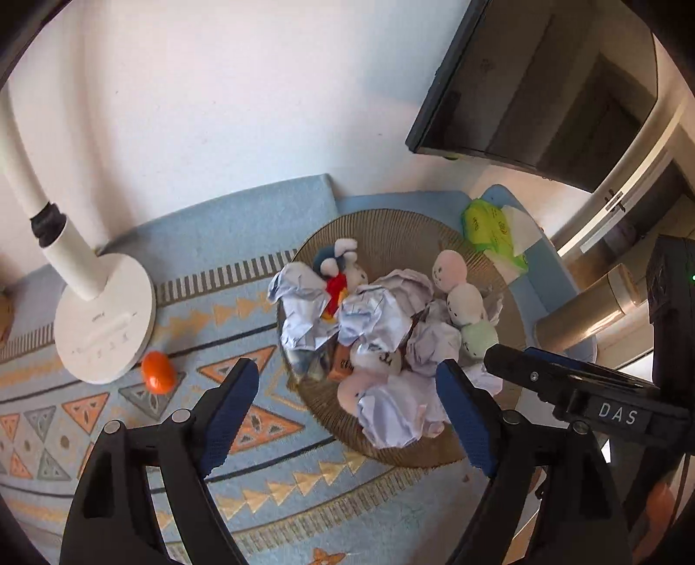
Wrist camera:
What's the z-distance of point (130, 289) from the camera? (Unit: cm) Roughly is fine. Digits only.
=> 23
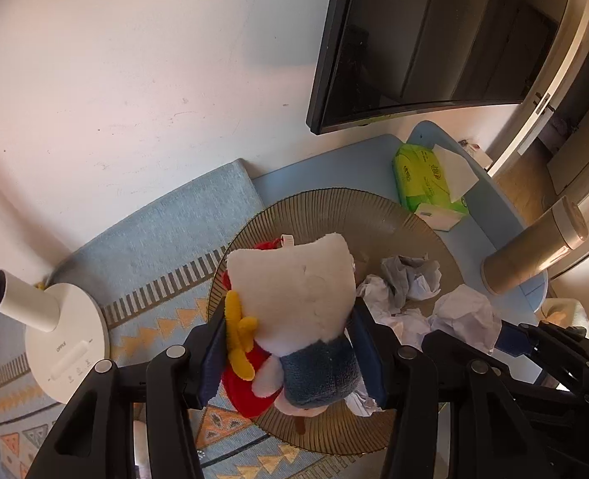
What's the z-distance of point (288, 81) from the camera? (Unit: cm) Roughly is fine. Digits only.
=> 25
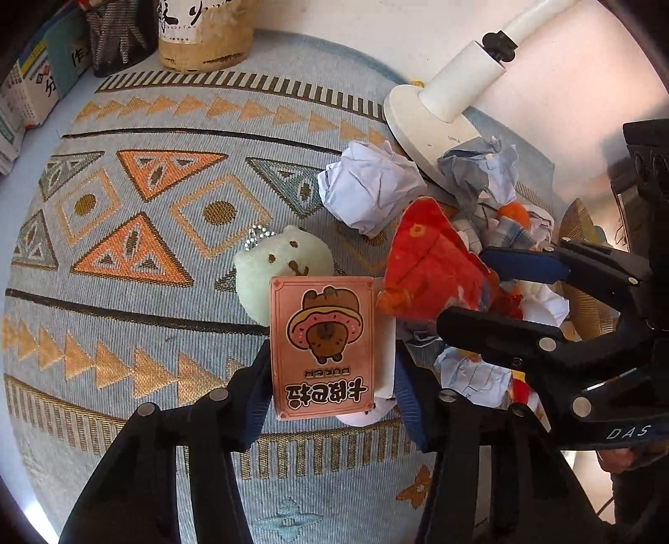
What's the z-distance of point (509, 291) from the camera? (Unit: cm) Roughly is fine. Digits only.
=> 16
